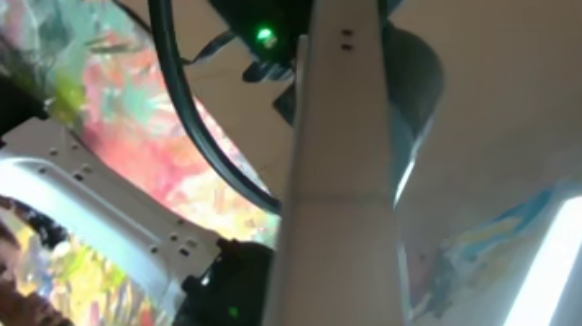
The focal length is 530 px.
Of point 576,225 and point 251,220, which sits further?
point 251,220

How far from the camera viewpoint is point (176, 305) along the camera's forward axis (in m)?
0.427

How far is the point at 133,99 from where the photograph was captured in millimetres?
2380

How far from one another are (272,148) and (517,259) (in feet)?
6.998

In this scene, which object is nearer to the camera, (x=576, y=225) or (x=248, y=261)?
(x=248, y=261)

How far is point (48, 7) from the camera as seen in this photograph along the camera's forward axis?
221.4cm

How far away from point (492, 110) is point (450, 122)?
0.277ft

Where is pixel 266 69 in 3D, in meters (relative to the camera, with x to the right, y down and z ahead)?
(-0.011, -0.045, 0.255)

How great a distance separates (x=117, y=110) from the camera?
94.60 inches

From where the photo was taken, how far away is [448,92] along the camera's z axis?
962mm

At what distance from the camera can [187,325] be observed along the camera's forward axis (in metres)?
0.417

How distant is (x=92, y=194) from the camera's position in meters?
0.440

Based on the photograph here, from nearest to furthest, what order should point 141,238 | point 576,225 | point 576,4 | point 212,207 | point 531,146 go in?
point 141,238 → point 576,4 → point 531,146 → point 576,225 → point 212,207

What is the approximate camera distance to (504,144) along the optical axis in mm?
1006

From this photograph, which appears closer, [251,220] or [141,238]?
[141,238]

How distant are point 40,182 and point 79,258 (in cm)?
232.8

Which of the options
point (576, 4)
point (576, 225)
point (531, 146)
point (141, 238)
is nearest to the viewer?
point (141, 238)

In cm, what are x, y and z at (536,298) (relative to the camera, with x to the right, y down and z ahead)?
(103.4, 57.4, 215.1)

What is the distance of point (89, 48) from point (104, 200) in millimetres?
2031

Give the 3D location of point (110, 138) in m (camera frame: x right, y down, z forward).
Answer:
(-0.792, -0.111, 2.456)

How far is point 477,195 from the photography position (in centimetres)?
105.4

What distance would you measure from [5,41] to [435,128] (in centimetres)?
194.1

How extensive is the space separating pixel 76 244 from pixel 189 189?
1.841 ft
